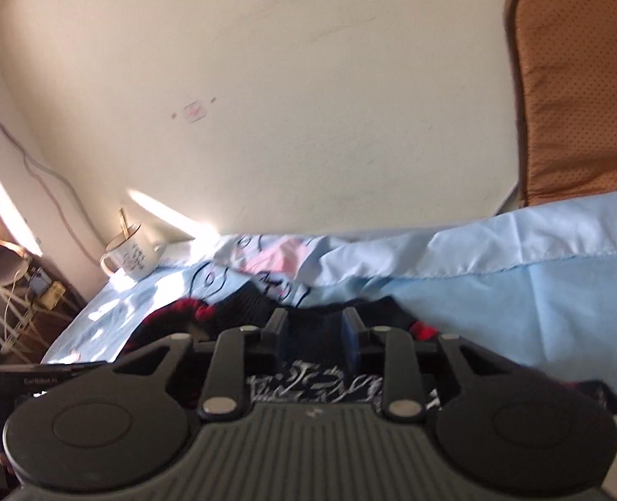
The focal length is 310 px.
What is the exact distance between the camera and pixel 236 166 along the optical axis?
1.353 feet

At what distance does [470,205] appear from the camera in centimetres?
32.5

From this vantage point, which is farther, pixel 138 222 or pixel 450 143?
pixel 138 222

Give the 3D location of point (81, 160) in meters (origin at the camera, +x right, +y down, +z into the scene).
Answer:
(-0.494, -0.192, 0.529)

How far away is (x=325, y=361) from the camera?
0.22 meters

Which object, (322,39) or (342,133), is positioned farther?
(342,133)

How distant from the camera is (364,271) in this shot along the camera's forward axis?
307 mm

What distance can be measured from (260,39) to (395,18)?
0.473 ft

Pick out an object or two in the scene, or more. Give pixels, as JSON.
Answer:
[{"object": "garment", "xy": [315, 386]}]

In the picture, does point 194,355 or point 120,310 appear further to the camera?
point 120,310

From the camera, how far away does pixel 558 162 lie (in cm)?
23.1

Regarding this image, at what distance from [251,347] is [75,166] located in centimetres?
72.6

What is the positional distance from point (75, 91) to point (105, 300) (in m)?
0.42

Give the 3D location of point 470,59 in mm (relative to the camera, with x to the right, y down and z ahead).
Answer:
(151, -177, 223)

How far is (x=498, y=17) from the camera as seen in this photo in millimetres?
182

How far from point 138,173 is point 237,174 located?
220mm

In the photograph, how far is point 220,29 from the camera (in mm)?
281

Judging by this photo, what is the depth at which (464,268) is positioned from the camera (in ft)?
0.86
